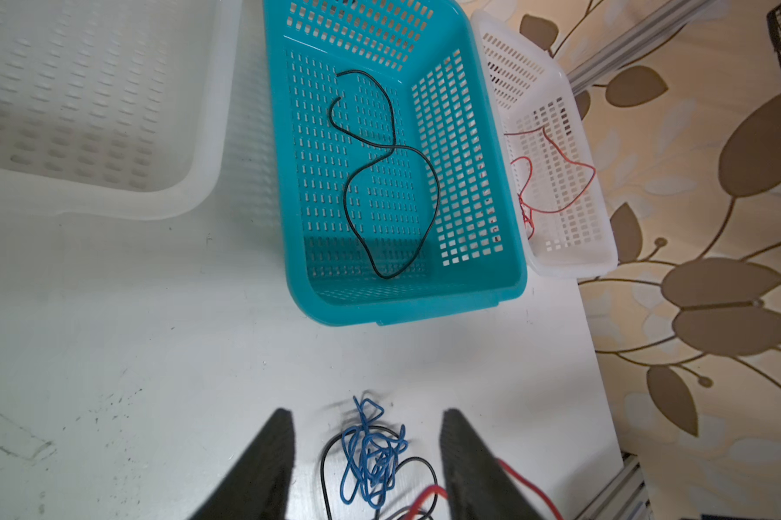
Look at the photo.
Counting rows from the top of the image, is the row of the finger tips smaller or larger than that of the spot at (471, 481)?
smaller
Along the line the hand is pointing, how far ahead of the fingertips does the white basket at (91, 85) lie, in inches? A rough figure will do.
8 in
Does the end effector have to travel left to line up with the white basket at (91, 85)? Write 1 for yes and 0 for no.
1
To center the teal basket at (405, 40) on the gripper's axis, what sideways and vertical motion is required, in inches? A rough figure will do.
right by 2 in / up by 6 in
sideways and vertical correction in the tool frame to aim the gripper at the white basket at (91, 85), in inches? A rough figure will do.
left by 9 in / up by 4 in
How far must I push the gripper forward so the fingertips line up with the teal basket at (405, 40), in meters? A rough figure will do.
0.40 m
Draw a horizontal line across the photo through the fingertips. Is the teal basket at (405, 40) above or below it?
above
